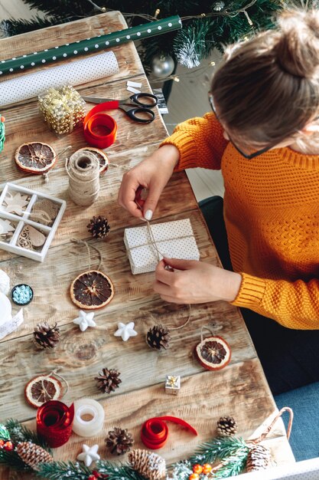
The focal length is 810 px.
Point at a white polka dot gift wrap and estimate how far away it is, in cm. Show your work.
Position in the image: (164, 243)
Endpoints: (127, 251), (194, 237)
Size in the image = √((194 - 127)² + (251 - 237)²) = 68 px
True size ≈ 12.6 cm
Depth = focal length · true size / size in the image = 810 · 12.6 / 68 = 150.1 cm
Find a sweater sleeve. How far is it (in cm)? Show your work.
Position in the image: (199, 143)
Endpoints: (161, 146), (222, 132)
Size in the image = √((222 - 161)² + (146 - 132)²) = 63 px
True size ≈ 12.5 cm
Depth = focal length · true size / size in the image = 810 · 12.5 / 63 = 160.7 cm
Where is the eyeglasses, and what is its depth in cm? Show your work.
Position in the image: (231, 141)
Endpoints: (208, 92), (256, 156)
Size in the image = √((256 - 208)² + (156 - 92)²) = 80 px
True size ≈ 12.8 cm
Depth = focal length · true size / size in the image = 810 · 12.8 / 80 = 129.6 cm
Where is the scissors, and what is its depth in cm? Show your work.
Position in the image: (131, 106)
Endpoints: (82, 97), (155, 106)
Size in the image = √((155 - 82)² + (106 - 97)²) = 74 px
True size ≈ 14.7 cm
Depth = focal length · true size / size in the image = 810 · 14.7 / 74 = 160.9 cm
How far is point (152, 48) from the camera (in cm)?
211.2
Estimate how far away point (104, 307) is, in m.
1.438
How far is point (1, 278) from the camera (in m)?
1.426
